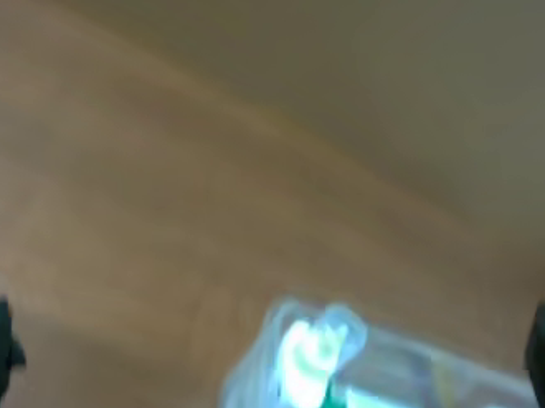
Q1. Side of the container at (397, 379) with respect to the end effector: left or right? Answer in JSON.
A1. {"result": "right"}

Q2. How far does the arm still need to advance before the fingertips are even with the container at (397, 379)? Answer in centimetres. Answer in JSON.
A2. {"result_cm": 22}

